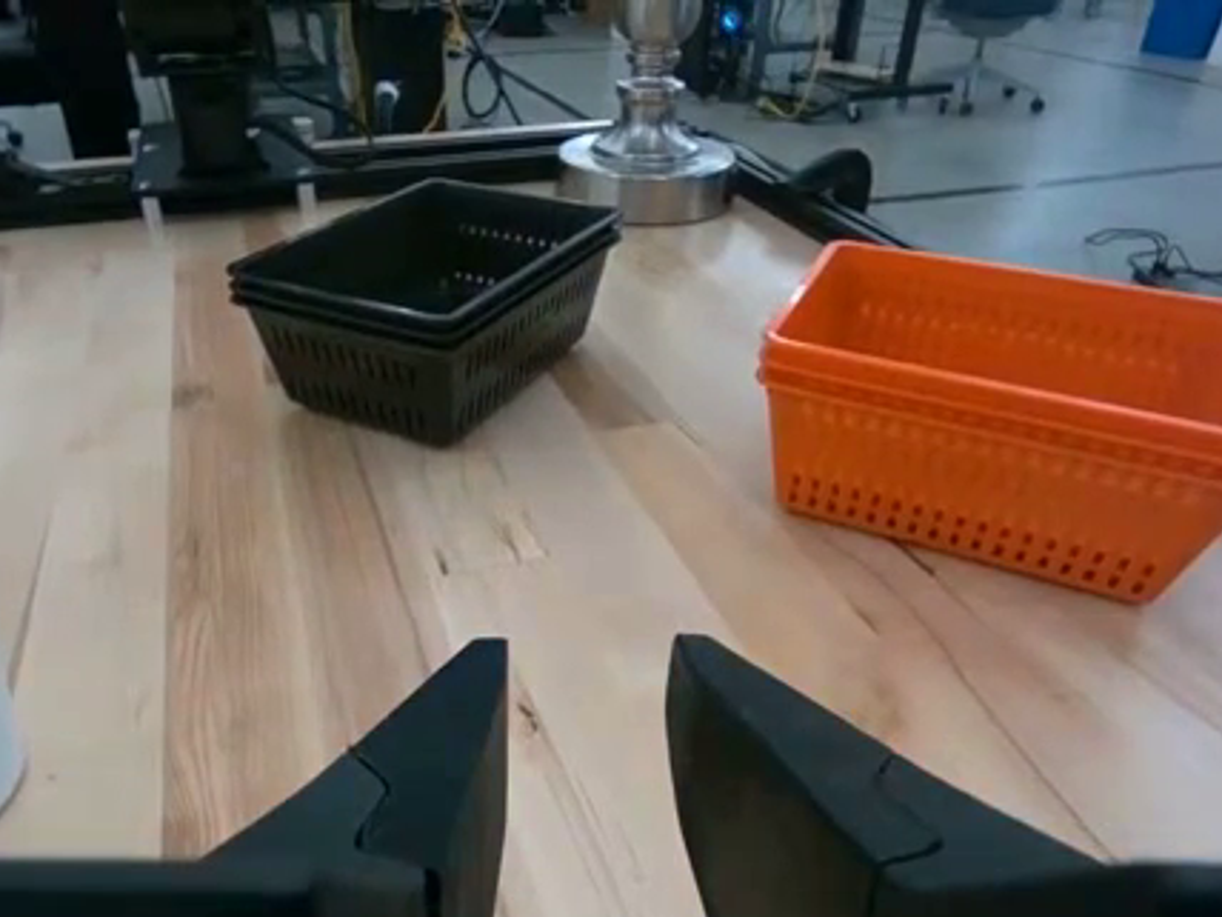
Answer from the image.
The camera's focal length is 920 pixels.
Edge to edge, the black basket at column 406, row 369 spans 165 mm.
